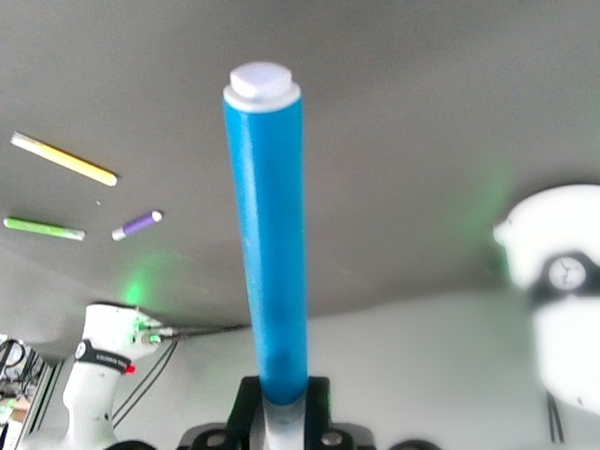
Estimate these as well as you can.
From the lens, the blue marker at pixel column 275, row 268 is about 11.4 cm away.
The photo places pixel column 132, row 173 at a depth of 66.3 cm.
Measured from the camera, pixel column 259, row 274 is 11.7 cm away.
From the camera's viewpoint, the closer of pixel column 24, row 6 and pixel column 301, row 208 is pixel column 301, row 208.
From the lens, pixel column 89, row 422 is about 105.7 cm away.
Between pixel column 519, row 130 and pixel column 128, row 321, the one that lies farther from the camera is pixel column 128, row 321.
